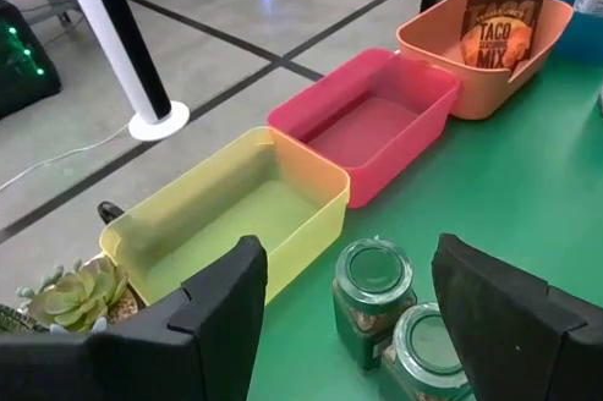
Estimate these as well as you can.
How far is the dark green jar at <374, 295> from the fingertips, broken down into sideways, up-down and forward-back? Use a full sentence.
The hand-frame displacement from the fingertips to the dark green jar at <374, 295> is 0.025 m right, 0.079 m down and 0.093 m forward.
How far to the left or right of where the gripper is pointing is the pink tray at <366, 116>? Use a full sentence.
Seen from the wrist camera, the pink tray at <366, 116> is offset from the fingertips by 0.057 m right.
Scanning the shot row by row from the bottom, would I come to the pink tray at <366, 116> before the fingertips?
No.
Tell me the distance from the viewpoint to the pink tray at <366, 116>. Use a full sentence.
The z-distance from the camera to the pink tray at <366, 116> is 0.499 m.
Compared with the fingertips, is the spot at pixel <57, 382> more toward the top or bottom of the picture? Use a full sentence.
The spot at pixel <57, 382> is closer to the bottom edge than the fingertips.
